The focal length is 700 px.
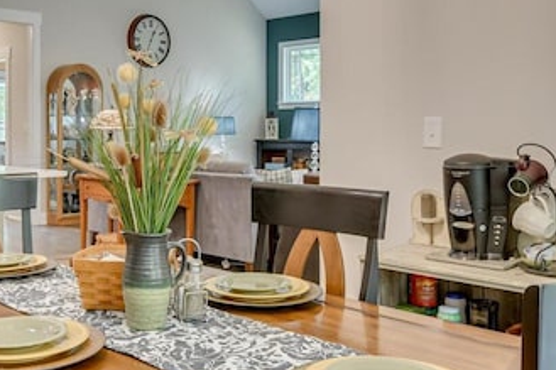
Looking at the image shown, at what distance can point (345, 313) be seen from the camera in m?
1.67

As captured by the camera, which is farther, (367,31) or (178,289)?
(367,31)

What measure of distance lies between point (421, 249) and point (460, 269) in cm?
32

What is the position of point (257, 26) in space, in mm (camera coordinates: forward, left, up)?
(10352, 302, 2367)

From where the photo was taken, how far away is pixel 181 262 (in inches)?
60.7

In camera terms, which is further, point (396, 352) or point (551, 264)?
point (551, 264)

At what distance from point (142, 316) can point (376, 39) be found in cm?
186

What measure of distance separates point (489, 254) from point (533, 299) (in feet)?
5.51

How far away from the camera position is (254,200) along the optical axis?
6.98 feet

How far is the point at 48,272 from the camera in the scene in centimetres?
196

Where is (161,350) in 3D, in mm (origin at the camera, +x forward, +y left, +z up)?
(1335, 220, -309)

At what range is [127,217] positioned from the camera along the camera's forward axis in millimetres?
1388

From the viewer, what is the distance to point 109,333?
56.4 inches

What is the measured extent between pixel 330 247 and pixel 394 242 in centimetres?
99

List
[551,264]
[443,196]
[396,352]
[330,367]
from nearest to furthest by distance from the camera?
[330,367] → [396,352] → [551,264] → [443,196]

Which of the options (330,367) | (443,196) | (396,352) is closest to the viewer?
(330,367)

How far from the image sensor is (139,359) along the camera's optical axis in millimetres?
1293

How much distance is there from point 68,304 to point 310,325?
56cm

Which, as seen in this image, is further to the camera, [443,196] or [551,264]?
[443,196]

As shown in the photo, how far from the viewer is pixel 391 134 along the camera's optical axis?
9.56ft

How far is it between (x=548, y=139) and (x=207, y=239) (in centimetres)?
346

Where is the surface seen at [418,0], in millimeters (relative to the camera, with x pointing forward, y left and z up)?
(2800, -552, 730)

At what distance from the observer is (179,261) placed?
157 centimetres
